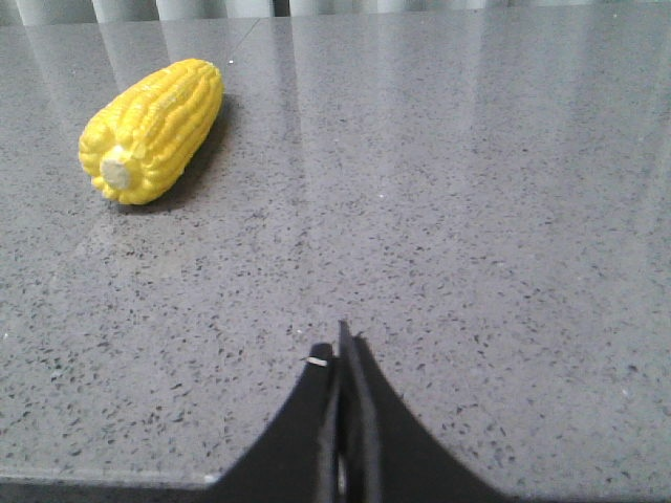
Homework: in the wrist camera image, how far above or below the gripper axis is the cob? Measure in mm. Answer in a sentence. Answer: Measured in the wrist cam image, the cob's vertical distance from the end effector's aim line is 31 mm up.
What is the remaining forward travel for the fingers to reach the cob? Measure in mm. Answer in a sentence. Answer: Along the tool axis, the cob sits beyond the tool tip by 165 mm.
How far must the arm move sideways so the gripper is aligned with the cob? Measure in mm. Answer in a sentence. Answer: The lateral offset of the cob from the gripper fingertips is 94 mm to the left.
